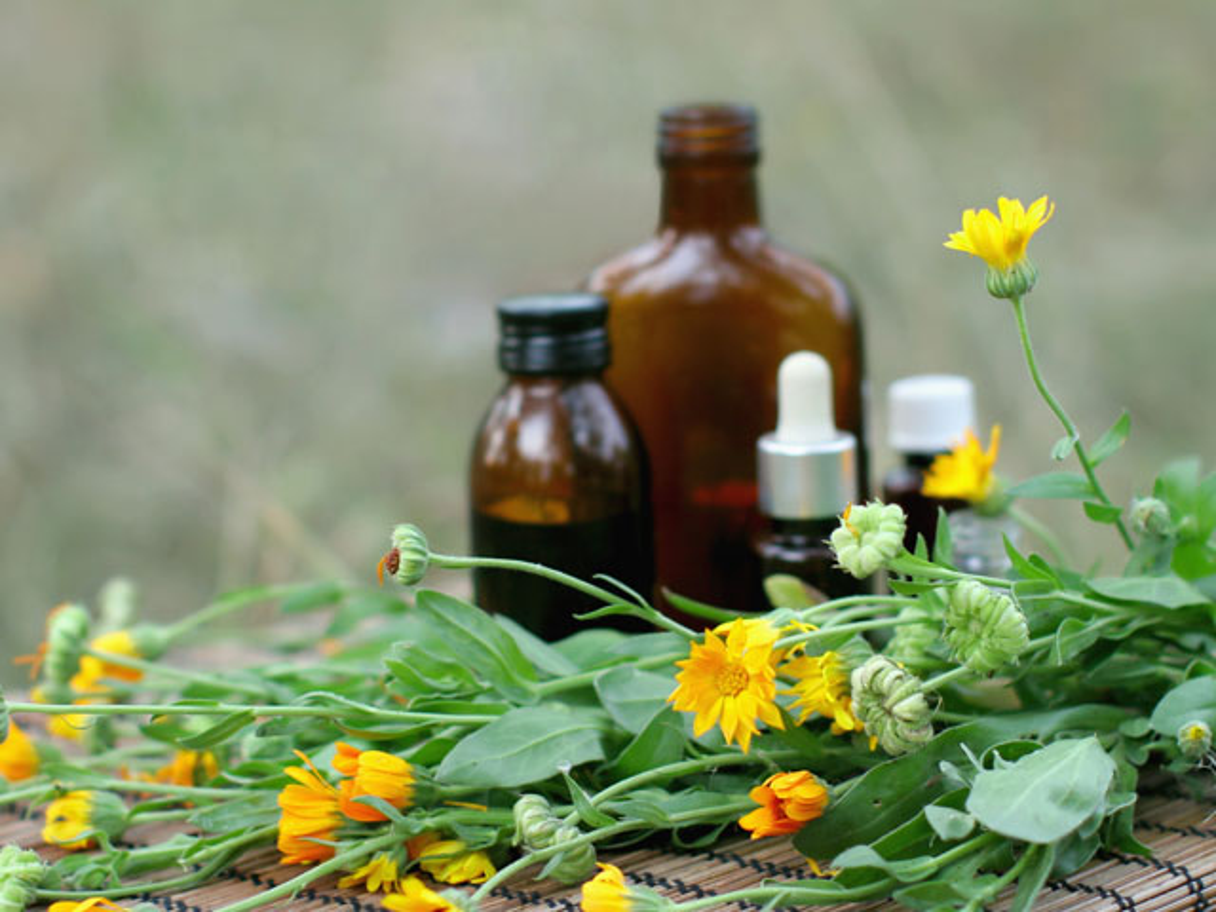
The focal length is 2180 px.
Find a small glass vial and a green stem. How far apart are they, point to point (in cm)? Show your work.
Small glass vial: pixel (557, 468), depth ≈ 57.4 cm
Green stem: pixel (259, 713), depth ≈ 48.4 cm
Gap in the image plane ≈ 8.4 cm
Depth gap = 57.4 − 48.4 = 9.0 cm
Straight-line distance = √(gap in the image plane² + depth gap²) = √(8.4² + 9.0²) = 12.3 cm
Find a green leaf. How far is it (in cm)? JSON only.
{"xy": [928, 781], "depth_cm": 48.2}
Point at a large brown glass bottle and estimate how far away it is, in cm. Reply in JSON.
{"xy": [719, 348], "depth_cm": 63.6}
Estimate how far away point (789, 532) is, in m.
0.573
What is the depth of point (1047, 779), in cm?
45.7
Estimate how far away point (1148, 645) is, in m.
0.525
